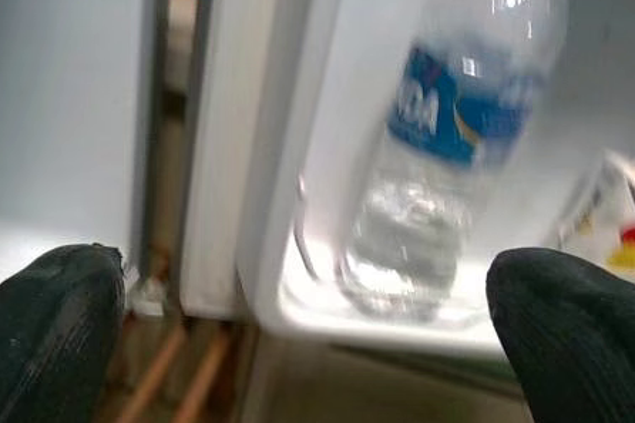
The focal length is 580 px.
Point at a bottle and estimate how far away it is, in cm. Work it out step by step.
Position in the image: (491, 34)
Edge pixels: (402, 75), (521, 128)
Apparent size = sqrt((521 - 402)^2 + (128 - 75)^2) = 130 px
Physical size: about 5.9 cm
Distance = focal length * physical size / apparent size = 580 * 5.9 / 130 = 26.3 cm
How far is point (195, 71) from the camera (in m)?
0.306
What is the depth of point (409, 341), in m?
0.314
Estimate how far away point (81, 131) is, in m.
0.336
